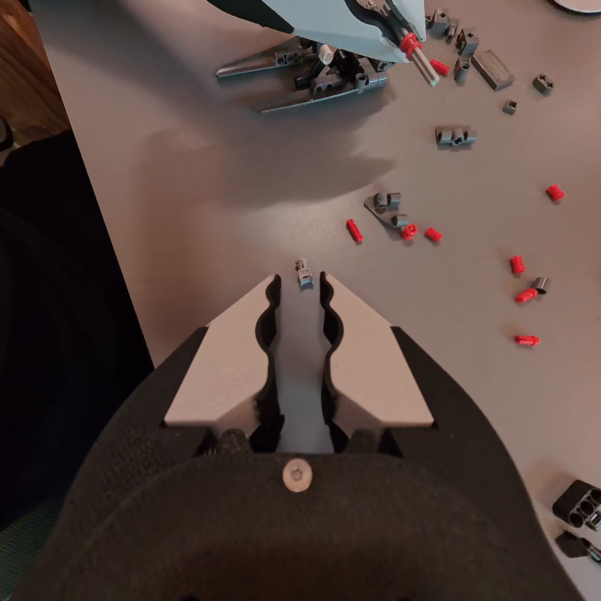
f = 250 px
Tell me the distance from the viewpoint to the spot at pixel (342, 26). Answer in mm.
Around 123 mm.
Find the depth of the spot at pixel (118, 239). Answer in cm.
It's 16.7 cm away.
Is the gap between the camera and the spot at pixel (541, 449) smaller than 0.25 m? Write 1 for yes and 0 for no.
1
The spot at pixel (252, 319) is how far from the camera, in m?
About 0.097 m from the camera.
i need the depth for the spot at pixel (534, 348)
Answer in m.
Close to 0.146 m.
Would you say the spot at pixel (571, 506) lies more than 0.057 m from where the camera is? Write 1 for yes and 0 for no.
1
